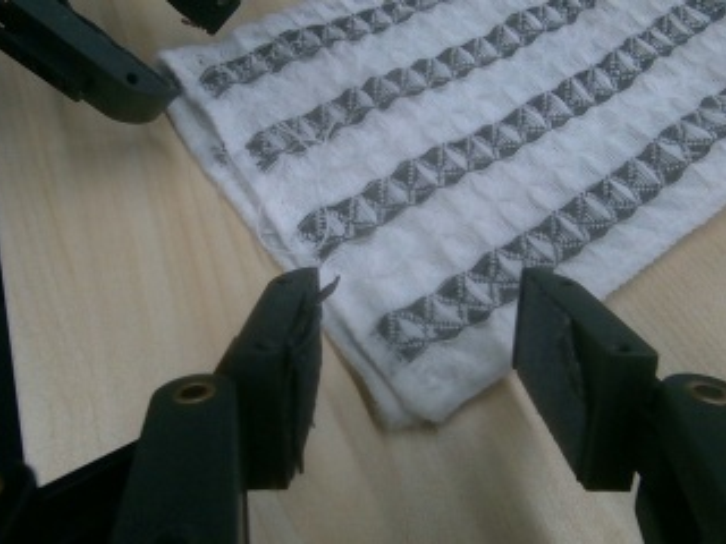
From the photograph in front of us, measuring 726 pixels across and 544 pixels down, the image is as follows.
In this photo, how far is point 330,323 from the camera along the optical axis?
0.405 feet

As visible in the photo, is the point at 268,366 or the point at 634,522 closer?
the point at 268,366

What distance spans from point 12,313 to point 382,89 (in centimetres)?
12.3

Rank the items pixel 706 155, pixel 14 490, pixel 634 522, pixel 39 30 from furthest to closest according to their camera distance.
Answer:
pixel 706 155 → pixel 39 30 → pixel 634 522 → pixel 14 490

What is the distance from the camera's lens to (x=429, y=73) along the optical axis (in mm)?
162

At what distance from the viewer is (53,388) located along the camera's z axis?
120 millimetres

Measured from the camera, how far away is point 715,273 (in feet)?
0.418

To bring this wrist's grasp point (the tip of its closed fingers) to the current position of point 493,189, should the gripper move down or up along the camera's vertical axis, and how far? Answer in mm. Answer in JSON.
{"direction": "up", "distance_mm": 30}

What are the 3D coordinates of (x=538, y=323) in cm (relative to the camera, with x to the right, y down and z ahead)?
(3.1, 0.9, 8.7)

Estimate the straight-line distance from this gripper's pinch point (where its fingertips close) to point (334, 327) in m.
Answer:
0.022

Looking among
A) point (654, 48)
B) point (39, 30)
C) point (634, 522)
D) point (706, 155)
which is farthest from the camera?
point (654, 48)

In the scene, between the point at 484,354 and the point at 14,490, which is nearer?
the point at 14,490

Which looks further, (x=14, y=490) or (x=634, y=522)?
(x=634, y=522)

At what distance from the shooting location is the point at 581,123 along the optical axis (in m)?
0.152

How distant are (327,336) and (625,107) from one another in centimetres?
11.9

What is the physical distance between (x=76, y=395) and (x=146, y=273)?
0.035 m

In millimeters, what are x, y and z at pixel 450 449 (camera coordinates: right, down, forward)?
(20, 40, 109)

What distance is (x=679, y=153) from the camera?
146 millimetres

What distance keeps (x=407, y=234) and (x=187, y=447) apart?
0.088 metres

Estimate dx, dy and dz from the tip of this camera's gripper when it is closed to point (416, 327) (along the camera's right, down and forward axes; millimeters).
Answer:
(2, 7, 7)

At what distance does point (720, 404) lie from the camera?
0.062 metres

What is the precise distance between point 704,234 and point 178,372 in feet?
0.472

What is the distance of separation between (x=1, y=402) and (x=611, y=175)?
284 millimetres

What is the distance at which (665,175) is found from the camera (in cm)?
14.2

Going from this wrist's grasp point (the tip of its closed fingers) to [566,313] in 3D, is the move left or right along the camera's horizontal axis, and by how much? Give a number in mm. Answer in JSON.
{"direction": "right", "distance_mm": 21}

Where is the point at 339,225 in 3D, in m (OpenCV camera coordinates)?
(-0.006, -0.013, 0.134)

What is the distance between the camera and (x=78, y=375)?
0.399 ft
